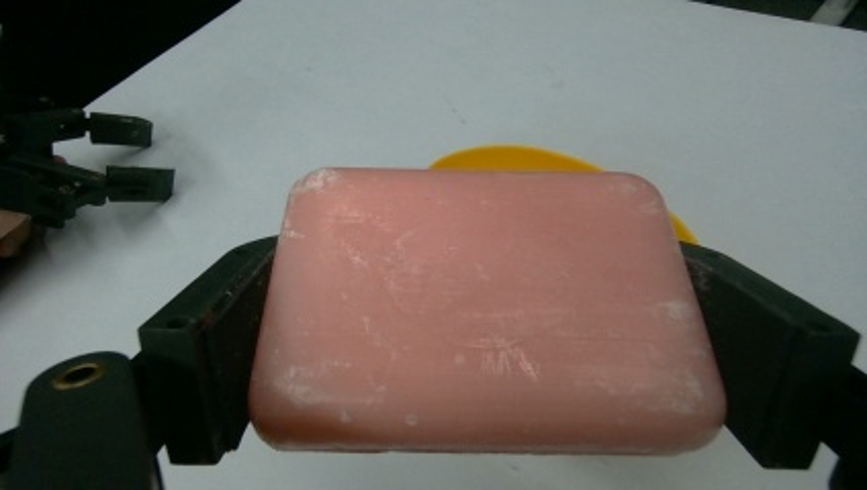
How broad is the pink soap bar @ (483, 325) (centimetres)?
Around 4.8cm.

The pink soap bar @ (483, 325) length (centimetres)?
Around 7.2cm.

